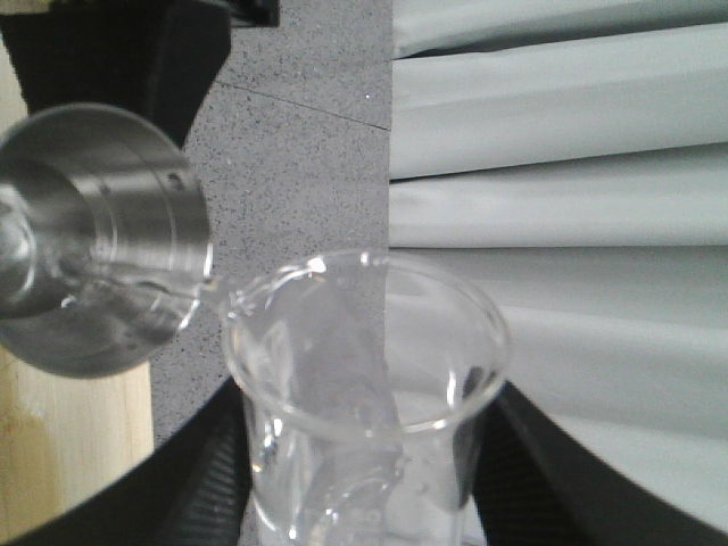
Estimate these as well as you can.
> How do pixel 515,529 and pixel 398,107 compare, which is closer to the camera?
pixel 515,529
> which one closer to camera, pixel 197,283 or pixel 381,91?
pixel 197,283
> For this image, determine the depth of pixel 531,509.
3 inches
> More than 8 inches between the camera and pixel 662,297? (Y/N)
Y
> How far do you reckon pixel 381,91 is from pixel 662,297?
12 inches
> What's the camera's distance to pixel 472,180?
21 inches
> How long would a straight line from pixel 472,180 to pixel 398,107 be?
4 inches
